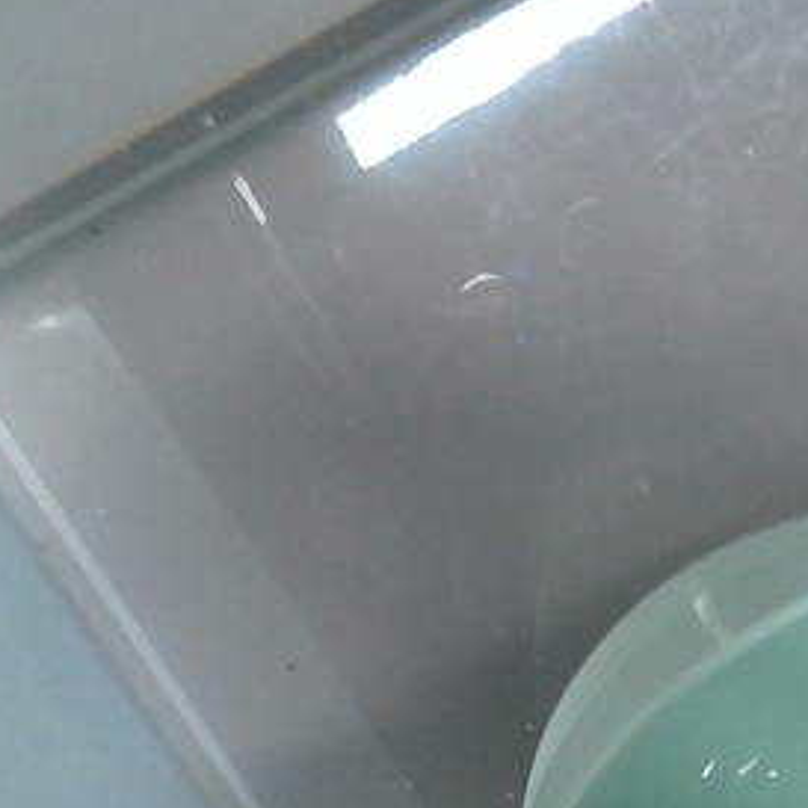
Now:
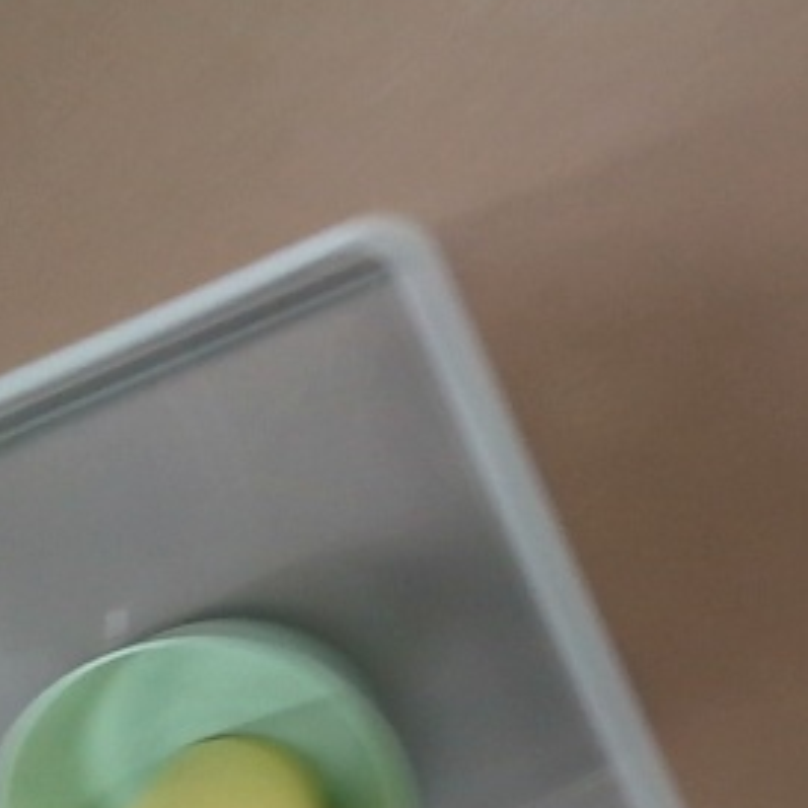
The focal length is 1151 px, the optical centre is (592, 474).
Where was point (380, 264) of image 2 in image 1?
out of view
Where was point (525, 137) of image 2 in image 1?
out of view
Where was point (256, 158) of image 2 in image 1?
out of view
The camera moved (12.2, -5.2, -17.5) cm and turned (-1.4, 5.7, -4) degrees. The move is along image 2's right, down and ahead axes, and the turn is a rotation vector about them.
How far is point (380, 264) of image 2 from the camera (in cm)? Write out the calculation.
Match in image 1: out of view, so can't triangulate
Estimated depth ≈ 34.5 cm
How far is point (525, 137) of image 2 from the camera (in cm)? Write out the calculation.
Match in image 1: out of view, so can't triangulate
Estimated depth ≈ 34.1 cm
